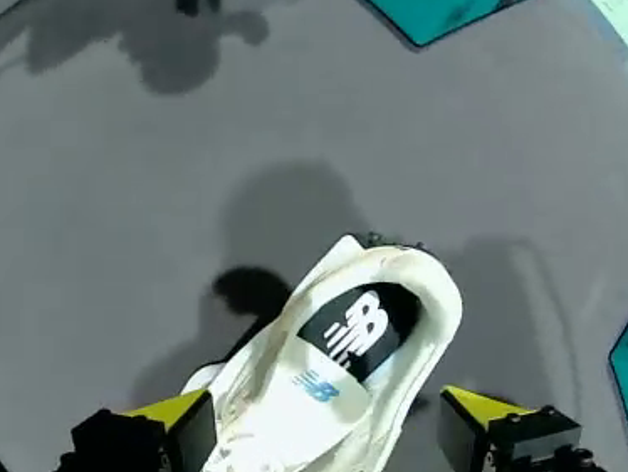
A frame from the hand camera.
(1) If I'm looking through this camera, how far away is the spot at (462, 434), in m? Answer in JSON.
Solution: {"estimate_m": 0.084}
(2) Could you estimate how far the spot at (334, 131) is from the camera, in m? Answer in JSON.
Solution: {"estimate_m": 0.287}
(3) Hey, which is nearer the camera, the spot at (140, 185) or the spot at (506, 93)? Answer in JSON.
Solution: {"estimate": "spot at (140, 185)"}
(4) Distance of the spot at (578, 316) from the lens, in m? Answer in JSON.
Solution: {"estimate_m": 0.292}
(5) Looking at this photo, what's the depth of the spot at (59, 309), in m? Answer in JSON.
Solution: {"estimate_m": 0.246}
